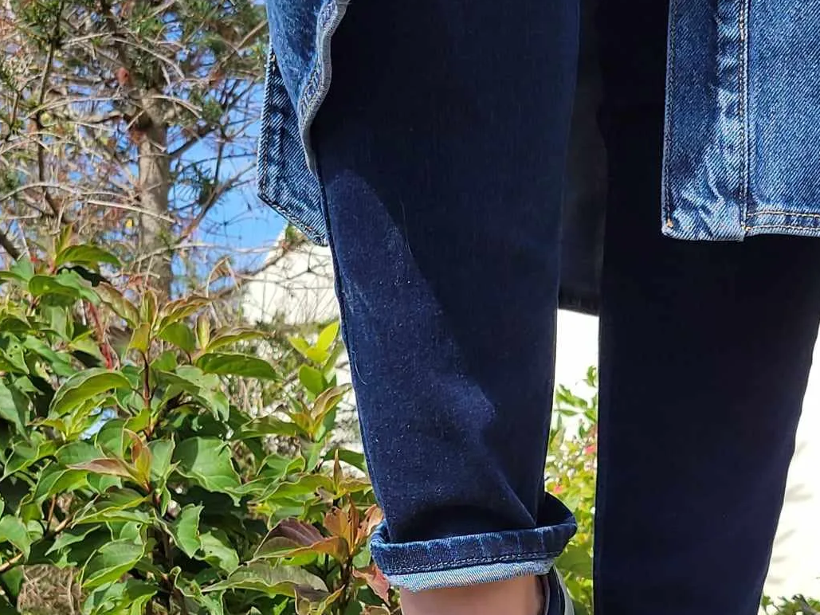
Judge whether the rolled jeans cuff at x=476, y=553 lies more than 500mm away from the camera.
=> Yep.
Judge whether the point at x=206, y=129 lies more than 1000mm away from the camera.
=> Yep.
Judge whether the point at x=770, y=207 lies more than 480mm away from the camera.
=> Yep.
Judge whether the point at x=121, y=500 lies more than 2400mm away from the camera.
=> Nope.
